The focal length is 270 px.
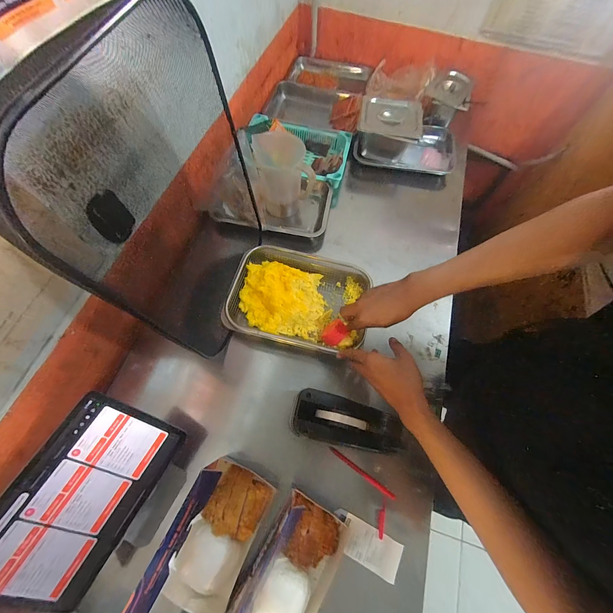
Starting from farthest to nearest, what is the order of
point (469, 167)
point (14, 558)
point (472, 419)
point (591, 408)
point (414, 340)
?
1. point (469, 167)
2. point (414, 340)
3. point (472, 419)
4. point (591, 408)
5. point (14, 558)

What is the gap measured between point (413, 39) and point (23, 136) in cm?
108.8

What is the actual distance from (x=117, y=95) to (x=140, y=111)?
0.041 meters

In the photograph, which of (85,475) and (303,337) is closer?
(85,475)

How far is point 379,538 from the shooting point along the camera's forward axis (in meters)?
0.462

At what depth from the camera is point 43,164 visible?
330 millimetres

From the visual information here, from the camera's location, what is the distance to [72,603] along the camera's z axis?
1.242 feet

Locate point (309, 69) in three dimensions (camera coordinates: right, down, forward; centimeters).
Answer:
(0.9, -81.1, 93.4)

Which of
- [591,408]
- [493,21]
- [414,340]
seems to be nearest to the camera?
[591,408]

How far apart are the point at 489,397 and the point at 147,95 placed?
786mm

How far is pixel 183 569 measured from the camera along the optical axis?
406 millimetres

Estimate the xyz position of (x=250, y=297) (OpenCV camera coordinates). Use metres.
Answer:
(-0.123, -0.020, 0.595)

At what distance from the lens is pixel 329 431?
45.0 centimetres

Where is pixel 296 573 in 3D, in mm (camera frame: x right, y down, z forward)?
(-16, 409, 418)

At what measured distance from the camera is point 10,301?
13.45 inches

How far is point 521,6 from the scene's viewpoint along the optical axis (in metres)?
0.805

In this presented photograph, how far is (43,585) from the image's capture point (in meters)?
0.354

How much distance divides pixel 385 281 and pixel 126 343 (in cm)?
59.7

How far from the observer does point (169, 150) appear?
20.28 inches

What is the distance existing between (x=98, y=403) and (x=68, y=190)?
302mm

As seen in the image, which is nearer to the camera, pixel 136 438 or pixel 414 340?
pixel 136 438

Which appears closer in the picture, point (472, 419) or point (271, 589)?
point (271, 589)

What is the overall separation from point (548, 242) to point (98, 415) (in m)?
0.664
